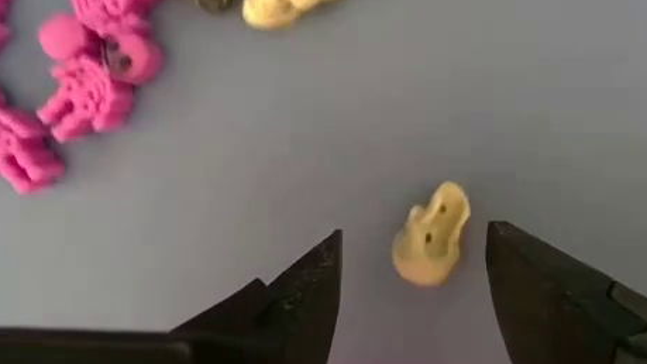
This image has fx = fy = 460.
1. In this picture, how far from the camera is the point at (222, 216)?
12.6 cm
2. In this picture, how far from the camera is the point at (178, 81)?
12.4 cm
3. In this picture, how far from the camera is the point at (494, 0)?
10.6 cm
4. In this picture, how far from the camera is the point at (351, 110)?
11.6 cm
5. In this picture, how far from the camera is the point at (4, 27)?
13.0 cm
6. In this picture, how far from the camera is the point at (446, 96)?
11.1 cm
